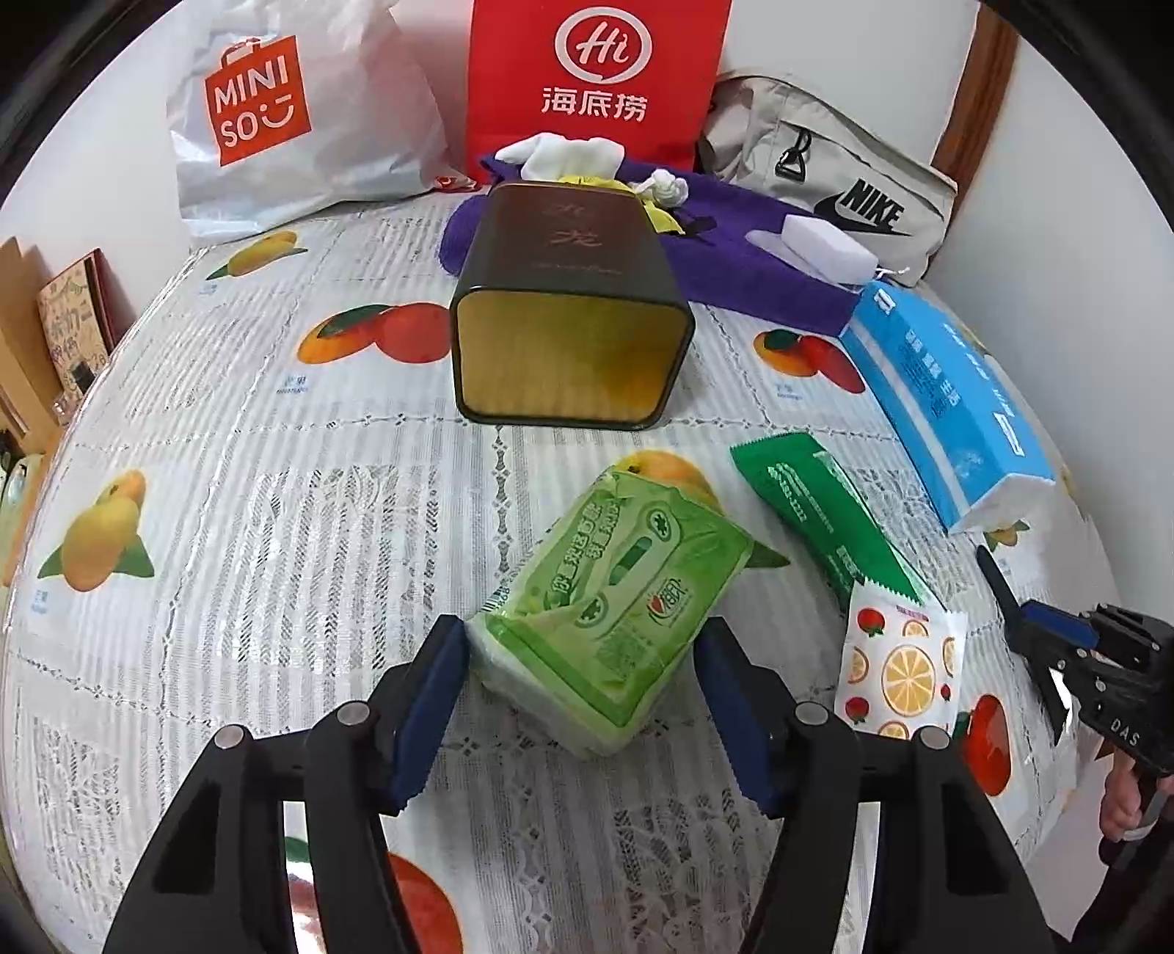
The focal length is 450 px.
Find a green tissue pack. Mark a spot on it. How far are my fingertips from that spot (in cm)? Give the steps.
Where the fingertips would meet: at (578, 626), depth: about 13.1 cm
Green tissue pack: at (617, 610), depth: about 11.0 cm
Forward = object depth - fingertip depth = 11.0 - 13.1 = -2.1 cm
Right of the fingertips: about 1.0 cm
Down from the fingertips: about -1.0 cm
Total distance = sqrt(forward^2 + right^2 + down^2) = sqrt((-2.1)^2 + 1.0^2 + (-1.0)^2) = 2.5 cm
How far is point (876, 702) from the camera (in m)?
0.118
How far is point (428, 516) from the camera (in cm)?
14.8
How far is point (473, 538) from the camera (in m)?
0.146
